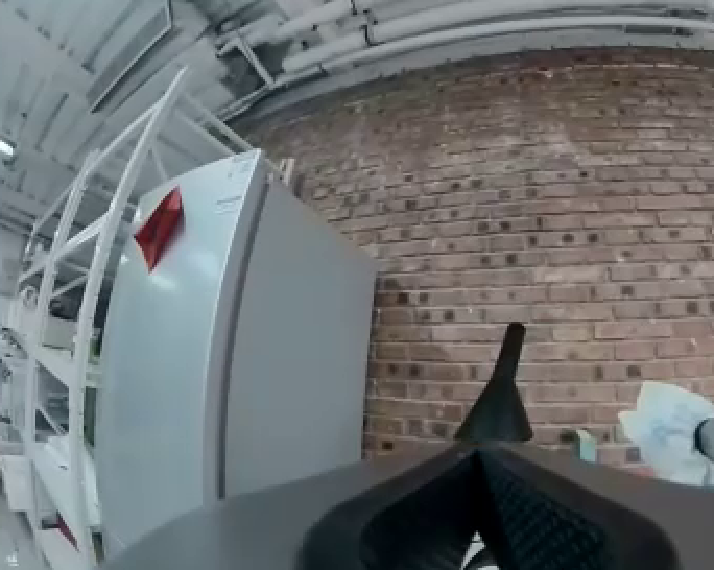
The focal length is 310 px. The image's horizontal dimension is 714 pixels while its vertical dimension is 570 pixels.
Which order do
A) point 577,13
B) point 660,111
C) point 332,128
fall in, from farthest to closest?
point 332,128 > point 577,13 > point 660,111

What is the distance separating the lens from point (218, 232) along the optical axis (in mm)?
604

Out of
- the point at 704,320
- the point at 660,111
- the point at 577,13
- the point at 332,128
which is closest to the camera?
the point at 704,320

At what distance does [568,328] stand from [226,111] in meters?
2.125

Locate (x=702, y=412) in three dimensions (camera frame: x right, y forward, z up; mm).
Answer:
(189, 99, -78)

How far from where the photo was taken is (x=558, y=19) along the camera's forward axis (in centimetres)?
86.3

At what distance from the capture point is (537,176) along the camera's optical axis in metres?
0.908

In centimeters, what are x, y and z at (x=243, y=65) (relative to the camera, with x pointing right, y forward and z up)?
(-68.1, 157.2, 114.5)

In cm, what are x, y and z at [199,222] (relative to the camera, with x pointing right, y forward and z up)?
(-31.9, 64.5, 12.2)

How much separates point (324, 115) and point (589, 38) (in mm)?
1345

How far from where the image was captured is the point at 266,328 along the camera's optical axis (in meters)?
0.651

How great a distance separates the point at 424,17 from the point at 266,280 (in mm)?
1244

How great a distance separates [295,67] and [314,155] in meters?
0.465

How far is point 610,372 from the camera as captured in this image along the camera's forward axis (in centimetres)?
64.0

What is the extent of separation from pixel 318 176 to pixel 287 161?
0.159 meters

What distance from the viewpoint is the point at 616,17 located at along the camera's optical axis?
735 mm

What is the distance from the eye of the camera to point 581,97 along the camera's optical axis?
0.898 m

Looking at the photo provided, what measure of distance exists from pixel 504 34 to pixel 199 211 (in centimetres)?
135.5

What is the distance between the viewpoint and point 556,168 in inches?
34.66

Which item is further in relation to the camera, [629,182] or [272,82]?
[272,82]

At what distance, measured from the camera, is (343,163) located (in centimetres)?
138.1

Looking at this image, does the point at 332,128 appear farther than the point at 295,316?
Yes

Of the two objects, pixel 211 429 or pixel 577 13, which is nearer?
pixel 211 429
